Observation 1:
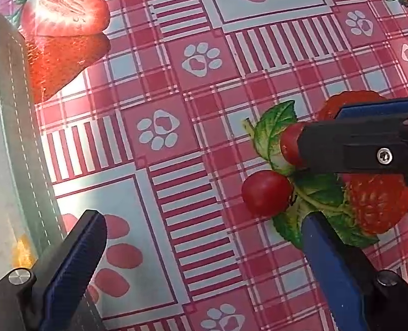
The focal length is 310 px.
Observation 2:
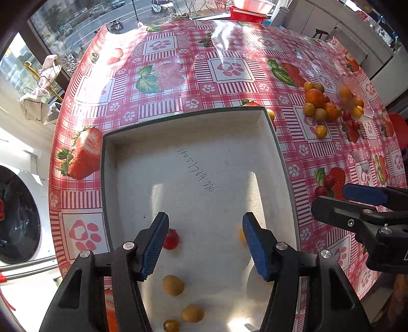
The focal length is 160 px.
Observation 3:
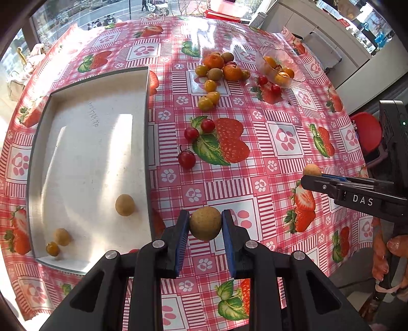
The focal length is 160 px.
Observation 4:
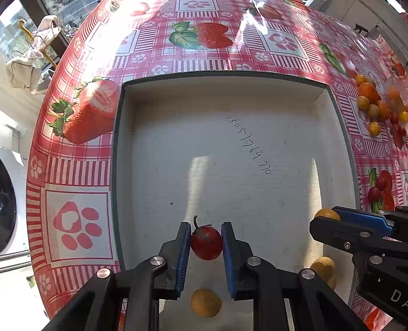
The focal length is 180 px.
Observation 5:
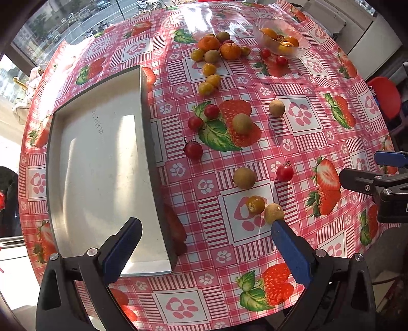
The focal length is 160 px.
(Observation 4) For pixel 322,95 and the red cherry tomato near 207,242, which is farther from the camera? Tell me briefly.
Pixel 322,95 is deeper.

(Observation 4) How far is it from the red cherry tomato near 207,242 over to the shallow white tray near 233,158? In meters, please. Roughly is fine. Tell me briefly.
They're about 0.08 m apart.

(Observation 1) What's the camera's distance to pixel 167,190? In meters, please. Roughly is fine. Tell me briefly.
Maybe 0.14 m.

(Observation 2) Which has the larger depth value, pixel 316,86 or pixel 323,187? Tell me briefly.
It's pixel 316,86.

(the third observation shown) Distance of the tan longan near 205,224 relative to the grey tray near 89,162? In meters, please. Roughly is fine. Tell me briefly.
~0.19 m

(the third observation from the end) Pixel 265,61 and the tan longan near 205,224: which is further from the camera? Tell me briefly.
Pixel 265,61 is further.

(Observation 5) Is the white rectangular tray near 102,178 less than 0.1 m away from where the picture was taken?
no

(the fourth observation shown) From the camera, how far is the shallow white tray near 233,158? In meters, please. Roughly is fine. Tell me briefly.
The camera is 0.15 m from the shallow white tray near 233,158.

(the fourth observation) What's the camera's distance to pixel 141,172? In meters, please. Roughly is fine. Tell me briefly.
Roughly 0.15 m.

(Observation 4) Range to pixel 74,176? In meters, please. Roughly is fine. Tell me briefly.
The camera is 0.13 m from pixel 74,176.

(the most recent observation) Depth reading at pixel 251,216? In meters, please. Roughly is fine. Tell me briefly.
Roughly 0.19 m.

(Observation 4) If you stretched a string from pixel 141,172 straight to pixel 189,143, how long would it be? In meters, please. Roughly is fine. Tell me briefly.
They're about 0.05 m apart.

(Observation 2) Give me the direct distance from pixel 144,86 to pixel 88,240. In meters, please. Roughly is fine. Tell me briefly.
Looks like 0.26 m.

